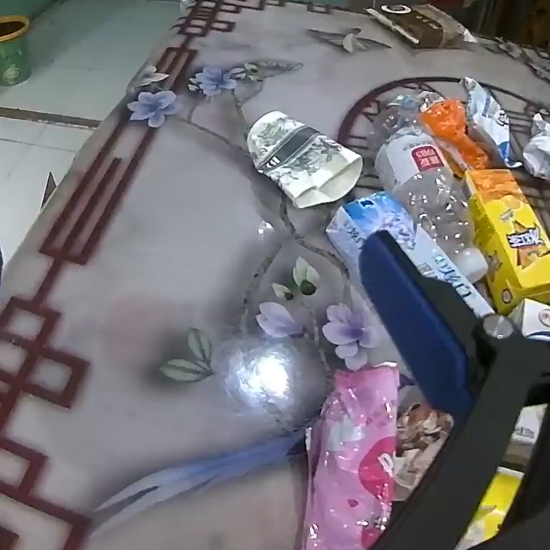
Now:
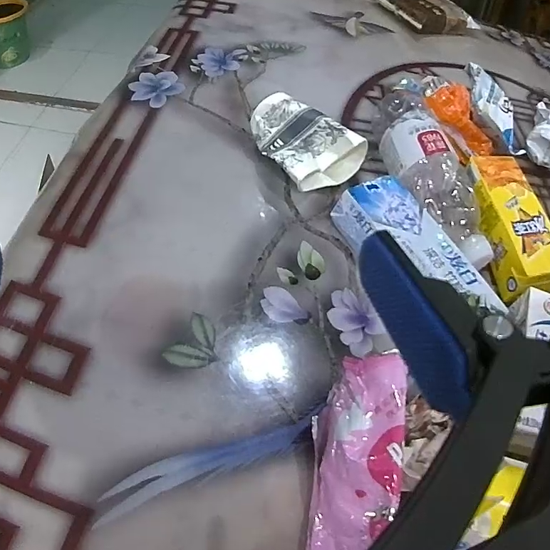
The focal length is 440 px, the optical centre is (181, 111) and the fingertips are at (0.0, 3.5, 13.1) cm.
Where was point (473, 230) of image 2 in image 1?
[467, 244]
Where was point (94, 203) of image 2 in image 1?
[93, 221]
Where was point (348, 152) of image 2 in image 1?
[343, 169]
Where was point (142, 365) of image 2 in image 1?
[140, 379]
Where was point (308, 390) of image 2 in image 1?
[303, 402]
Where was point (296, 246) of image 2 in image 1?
[291, 262]
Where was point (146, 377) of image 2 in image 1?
[143, 390]
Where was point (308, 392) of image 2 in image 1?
[303, 405]
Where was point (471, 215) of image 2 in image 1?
[466, 229]
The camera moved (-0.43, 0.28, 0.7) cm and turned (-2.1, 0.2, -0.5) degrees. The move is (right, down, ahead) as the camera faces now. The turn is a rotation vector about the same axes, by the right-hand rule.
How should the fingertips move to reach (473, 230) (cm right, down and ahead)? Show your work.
Match in image 1: (467, 244)
Lens distortion: too large to triangulate
Estimated depth ≈ 26.1 cm
Right of the camera ≈ 21.4 cm
Down from the camera ≈ 8.7 cm
Offset = (right, down, depth) − fingertips = (21.4, 8.7, 26.1) − (0.0, 3.5, 13.1) = (21.4, 5.2, 13.0) cm
Between the fingers? no
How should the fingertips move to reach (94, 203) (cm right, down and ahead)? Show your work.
Match in image 1: (93, 221)
Lens distortion: small
Without the rotation = (93, 221) rotated by (2.1, -0.2, 0.5) degrees = (91, 203)
Shift in x = 91 − 94 = -3 px, too small to triangulate
Estimated depth ≈ 34.1 cm
Right of the camera ≈ -7.0 cm
Down from the camera ≈ 7.4 cm
Offset = (right, down, depth) − fingertips = (-7.0, 7.4, 34.1) − (0.0, 3.5, 13.1) = (-7.0, 3.9, 21.0) cm
Between the fingers? no
